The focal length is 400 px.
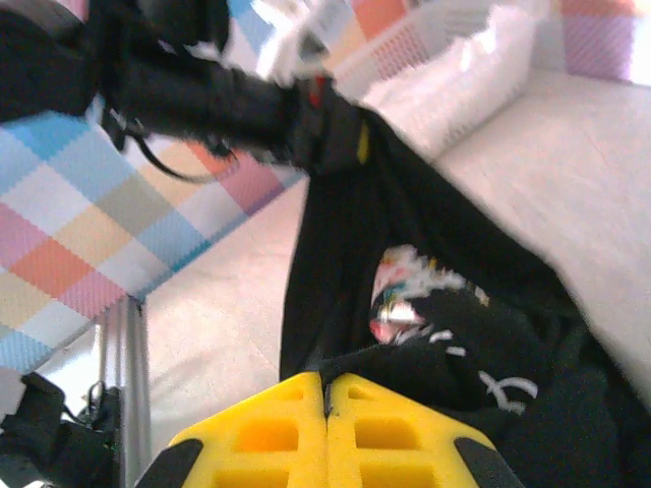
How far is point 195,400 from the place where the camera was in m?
0.474

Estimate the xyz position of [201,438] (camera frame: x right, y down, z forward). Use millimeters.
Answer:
(-19, 31, 64)

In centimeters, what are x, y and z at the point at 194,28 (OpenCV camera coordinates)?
(-7.0, -12.1, 22.1)

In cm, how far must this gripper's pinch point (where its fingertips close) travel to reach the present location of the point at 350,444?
3.1

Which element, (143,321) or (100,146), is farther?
(143,321)

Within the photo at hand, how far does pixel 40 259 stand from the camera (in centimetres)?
64.0

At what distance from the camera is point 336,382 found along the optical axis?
0.083 m

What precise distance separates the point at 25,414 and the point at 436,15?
762 mm

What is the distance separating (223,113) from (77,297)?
59.8 centimetres

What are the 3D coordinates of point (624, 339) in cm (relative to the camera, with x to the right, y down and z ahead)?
(22.9, 7.1, 29.9)

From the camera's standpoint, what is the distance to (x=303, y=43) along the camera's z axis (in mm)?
282

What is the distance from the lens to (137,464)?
45.4 centimetres

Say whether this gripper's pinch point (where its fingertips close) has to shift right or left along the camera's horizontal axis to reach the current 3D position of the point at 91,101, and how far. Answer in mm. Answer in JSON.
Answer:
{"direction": "left", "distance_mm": 128}

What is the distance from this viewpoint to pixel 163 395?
506 mm

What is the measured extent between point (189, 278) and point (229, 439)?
628 millimetres

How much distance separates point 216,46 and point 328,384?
0.223m

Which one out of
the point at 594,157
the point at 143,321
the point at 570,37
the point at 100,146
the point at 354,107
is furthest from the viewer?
the point at 143,321

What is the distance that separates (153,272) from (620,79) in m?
0.756

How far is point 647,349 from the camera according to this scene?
287mm

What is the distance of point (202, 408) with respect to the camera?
46.0cm

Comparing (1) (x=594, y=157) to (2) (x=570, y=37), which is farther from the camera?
(2) (x=570, y=37)

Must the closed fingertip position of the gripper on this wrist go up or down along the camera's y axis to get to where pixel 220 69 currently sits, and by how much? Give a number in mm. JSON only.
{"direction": "up", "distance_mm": 149}

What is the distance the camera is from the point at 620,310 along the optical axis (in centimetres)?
31.3

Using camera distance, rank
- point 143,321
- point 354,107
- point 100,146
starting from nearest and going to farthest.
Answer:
point 354,107
point 100,146
point 143,321

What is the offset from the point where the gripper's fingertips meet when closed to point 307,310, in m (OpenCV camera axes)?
(-0.012, 0.015, 0.215)

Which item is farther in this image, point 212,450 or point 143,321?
point 143,321
